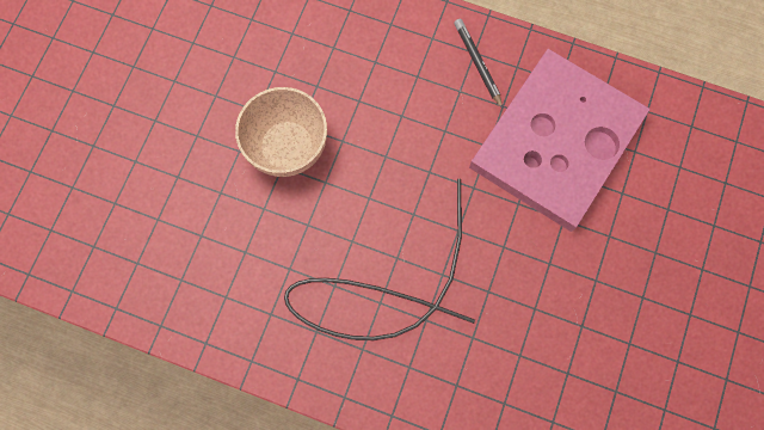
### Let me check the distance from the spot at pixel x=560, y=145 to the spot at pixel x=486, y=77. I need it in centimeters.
12.6cm

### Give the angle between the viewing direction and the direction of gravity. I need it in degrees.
15°

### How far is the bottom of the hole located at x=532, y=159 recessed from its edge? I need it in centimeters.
2.2cm

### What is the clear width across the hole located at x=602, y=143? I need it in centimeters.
4.2cm

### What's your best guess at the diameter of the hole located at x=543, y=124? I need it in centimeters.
3.0cm

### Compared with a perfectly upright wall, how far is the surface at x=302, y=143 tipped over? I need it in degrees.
90°

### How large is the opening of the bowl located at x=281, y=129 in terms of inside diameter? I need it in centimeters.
9.8cm

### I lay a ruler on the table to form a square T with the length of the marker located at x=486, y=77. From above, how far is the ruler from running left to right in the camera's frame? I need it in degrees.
24°

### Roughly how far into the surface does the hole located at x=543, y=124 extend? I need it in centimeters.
1.2cm

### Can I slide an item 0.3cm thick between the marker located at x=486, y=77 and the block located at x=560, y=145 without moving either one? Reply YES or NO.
YES

